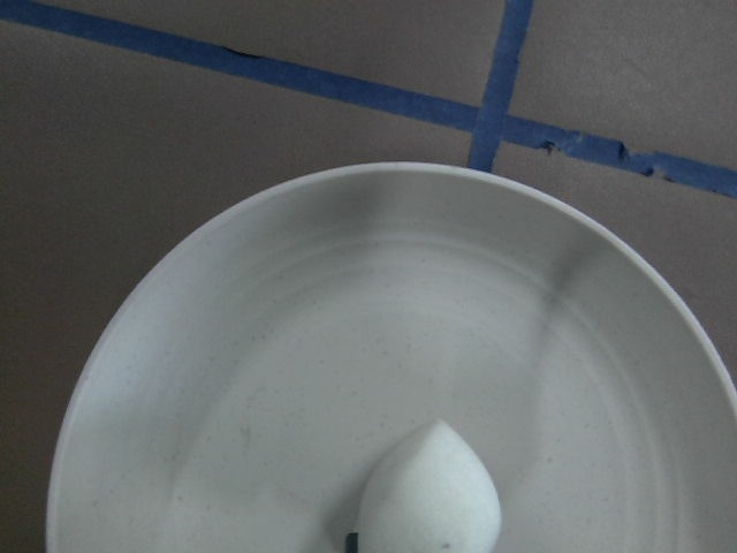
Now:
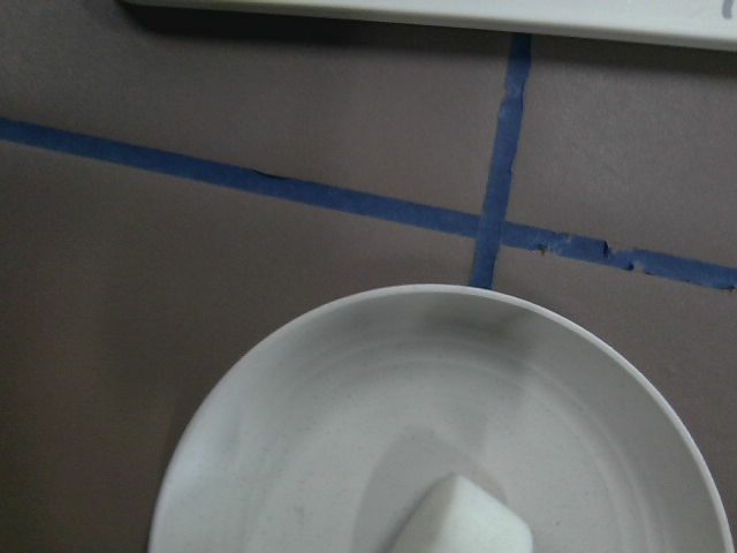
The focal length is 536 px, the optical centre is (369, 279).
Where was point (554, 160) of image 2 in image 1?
[567, 51]
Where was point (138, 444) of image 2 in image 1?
[69, 346]
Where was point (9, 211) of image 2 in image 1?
out of view
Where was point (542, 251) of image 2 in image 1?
[549, 150]
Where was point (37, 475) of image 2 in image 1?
out of view
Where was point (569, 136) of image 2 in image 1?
[585, 25]
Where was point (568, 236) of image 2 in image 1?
[579, 135]
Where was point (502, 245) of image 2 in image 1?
[503, 142]
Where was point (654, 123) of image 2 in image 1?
[683, 16]
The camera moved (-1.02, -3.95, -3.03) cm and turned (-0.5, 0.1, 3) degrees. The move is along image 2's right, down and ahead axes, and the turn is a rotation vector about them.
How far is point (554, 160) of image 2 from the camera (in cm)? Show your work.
Match in image 1: (567, 51)
Lens distortion: small
Corrected for the turn = (567, 51) rotated by (0.5, -0.1, -3) degrees = (554, 36)
Disparity in y = 36 - 160 = -124 px
Pixels from centre = 36 - 279 = -243 px
Depth = (focal length · move down - pixels from centre · move ahead) / disparity = (536 · (-3.95) - (-243) · (-3.03)) / (-124) = (-2117.2 - 736.29) / (-124) = -2853.49 / (-124) = 23.0 cm
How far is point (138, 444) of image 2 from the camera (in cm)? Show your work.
Match in image 1: (69, 346)
Lens distortion: small
Corrected for the turn = (69, 346) rotated by (0.5, -0.1, -3) degrees = (72, 357)
Disparity in y = 357 - 444 = -87 px
Pixels from centre = 357 - 279 = 78 px
Depth = (focal length · move down - pixels from centre · move ahead) / disparity = (536 · (-3.95) - 78 · (-3.03)) / (-87) = (-2117.2 - (-236.34)) / (-87) = -1880.86 / (-87) = 21.6 cm
